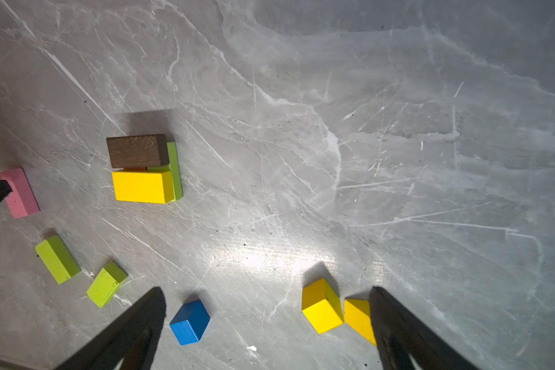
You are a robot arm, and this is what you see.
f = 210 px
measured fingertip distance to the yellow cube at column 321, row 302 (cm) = 14
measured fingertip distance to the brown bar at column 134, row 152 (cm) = 19
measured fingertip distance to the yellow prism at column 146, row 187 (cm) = 18
